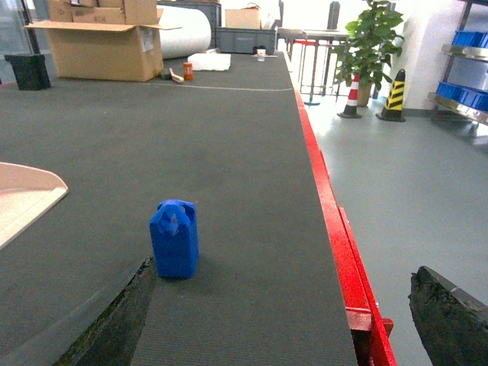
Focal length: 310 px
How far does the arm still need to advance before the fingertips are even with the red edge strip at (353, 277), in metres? 0.208 metres
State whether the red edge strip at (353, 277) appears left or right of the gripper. right
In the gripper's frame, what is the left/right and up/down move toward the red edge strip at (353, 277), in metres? 0.121 metres right, then 0.225 metres down
